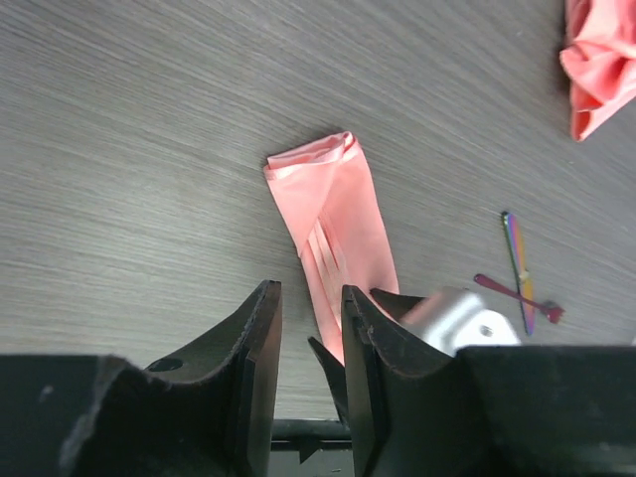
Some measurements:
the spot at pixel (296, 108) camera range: 29.7 centimetres
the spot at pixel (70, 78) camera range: 23.3 centimetres
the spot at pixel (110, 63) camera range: 23.9 centimetres
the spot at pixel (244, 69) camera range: 27.2 centimetres
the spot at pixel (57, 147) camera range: 24.3 centimetres
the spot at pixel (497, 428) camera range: 3.1 centimetres
